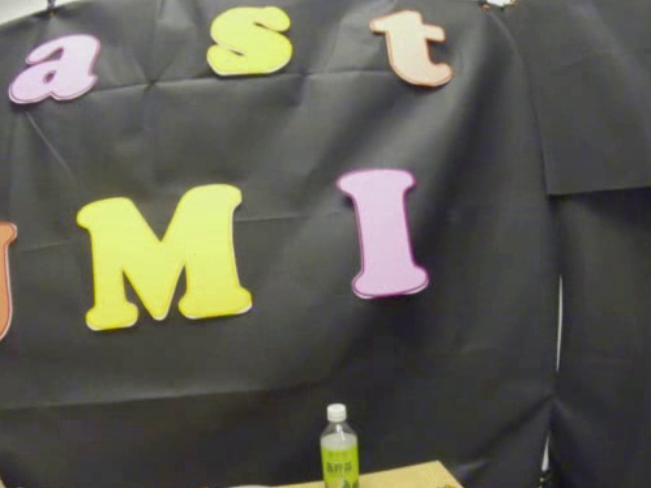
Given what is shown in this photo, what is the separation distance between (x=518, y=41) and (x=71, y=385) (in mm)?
1655

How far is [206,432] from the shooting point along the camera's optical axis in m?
0.773

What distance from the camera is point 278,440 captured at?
31.55 inches

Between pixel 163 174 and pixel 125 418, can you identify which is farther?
pixel 163 174

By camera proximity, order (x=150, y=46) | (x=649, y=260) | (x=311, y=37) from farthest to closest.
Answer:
(x=311, y=37) > (x=150, y=46) > (x=649, y=260)

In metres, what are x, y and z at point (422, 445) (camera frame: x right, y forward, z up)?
(0.237, 0.868, -0.530)

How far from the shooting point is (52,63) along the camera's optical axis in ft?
2.637

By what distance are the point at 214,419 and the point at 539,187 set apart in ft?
3.445

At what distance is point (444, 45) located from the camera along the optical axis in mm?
1104

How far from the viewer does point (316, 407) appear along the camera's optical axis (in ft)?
2.730

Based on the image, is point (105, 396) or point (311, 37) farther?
point (311, 37)

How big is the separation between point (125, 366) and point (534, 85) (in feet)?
4.508

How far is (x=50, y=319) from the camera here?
0.742m

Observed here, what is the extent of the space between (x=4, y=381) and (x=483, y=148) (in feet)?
4.342

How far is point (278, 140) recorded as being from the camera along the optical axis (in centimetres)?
94.6

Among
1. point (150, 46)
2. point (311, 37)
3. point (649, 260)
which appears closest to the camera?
point (649, 260)

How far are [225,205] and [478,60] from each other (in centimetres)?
87.8

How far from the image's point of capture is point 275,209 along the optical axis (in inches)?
35.86

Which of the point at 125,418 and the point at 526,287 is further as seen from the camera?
the point at 526,287

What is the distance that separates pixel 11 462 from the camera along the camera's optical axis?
639 millimetres

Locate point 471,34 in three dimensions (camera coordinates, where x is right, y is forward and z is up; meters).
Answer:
(0.449, 1.121, 0.784)

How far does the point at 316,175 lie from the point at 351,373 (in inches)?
19.92

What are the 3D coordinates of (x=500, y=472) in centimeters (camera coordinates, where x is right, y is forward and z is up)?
(48.2, 89.0, -66.2)
